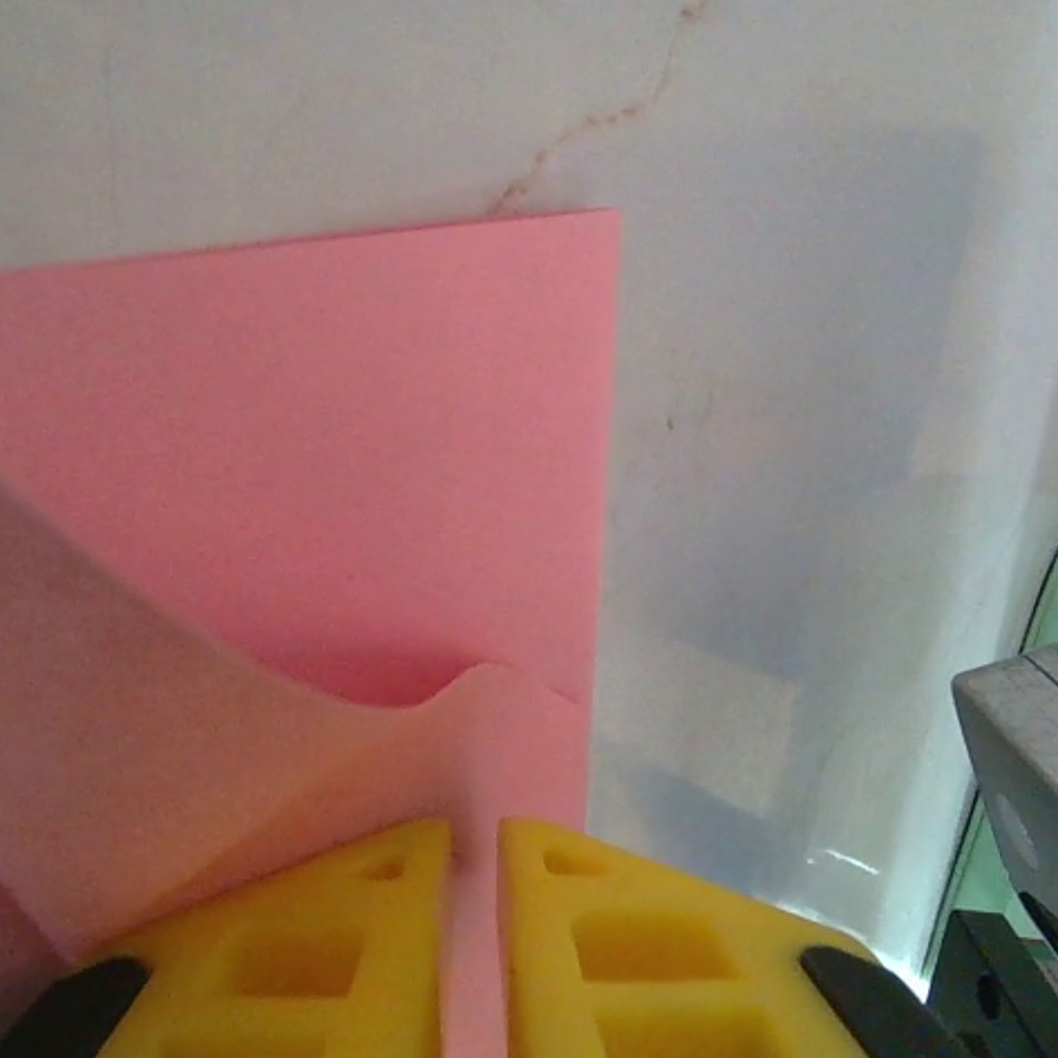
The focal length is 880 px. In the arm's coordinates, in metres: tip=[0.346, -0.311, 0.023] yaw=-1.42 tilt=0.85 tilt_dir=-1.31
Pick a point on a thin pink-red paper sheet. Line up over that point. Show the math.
Thin pink-red paper sheet: pixel (253, 426)
Spot straight below the gripper: (454, 853)
Gap right in the image: about -0.020 m
Gap up in the image: about 0.051 m
Image right, in the arm's axes = (cos(yaw), sin(yaw)) = (cos(-1.42), sin(-1.42)) = (0.150, -0.989)
Image up, in the arm's axes = (-sin(yaw), cos(yaw)) = (0.989, 0.150)
Move = gap right * image right + gap up * image up = -0.020 * (0.150, -0.989) + 0.051 * (0.989, 0.150) = (0.047, 0.027) m
Goal = tip + move = (0.346, -0.311) + (0.047, 0.027) = (0.393, -0.284) m
Distance to move = sqrt(0.047^2 + 0.027^2) = 0.054 m
Lined up before moving (within 0.02 m)? 0.054 >= 0.02, so no
